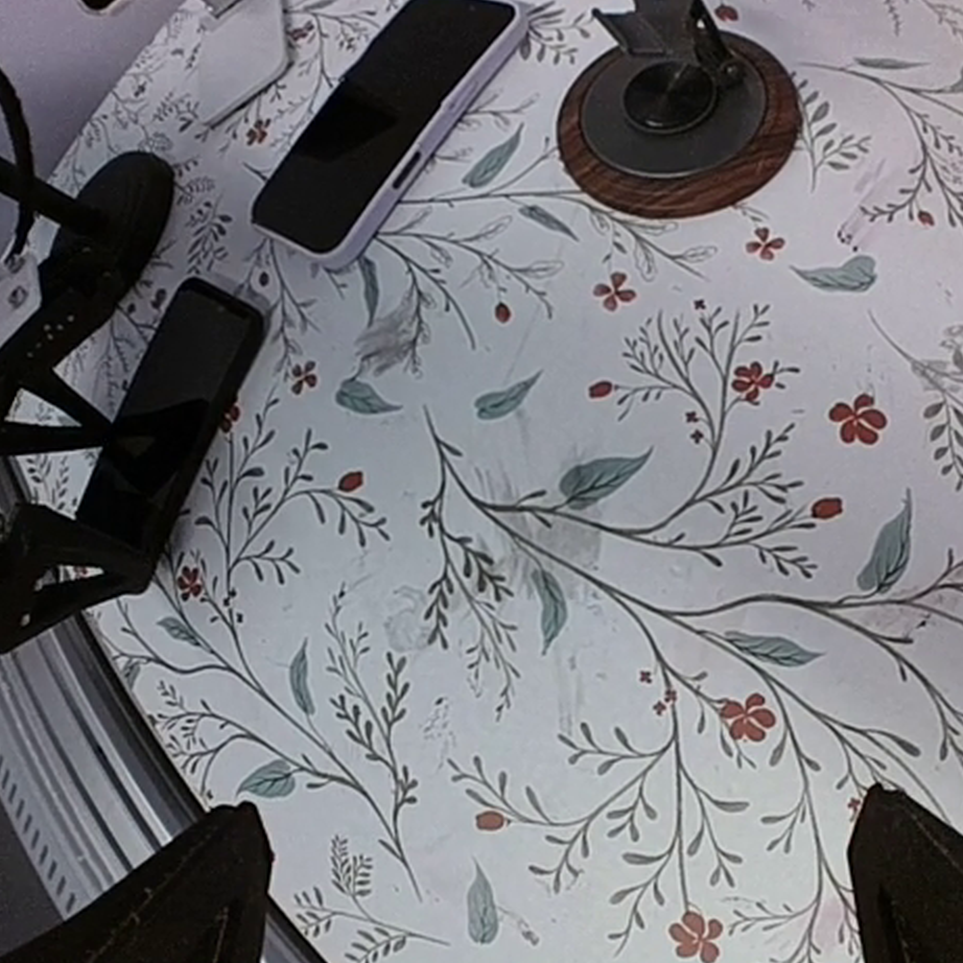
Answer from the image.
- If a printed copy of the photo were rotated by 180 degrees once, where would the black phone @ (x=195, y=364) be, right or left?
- Right.
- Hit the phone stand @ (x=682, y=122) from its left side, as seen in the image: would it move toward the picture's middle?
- No.
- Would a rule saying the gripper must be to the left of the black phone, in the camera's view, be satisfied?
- No.
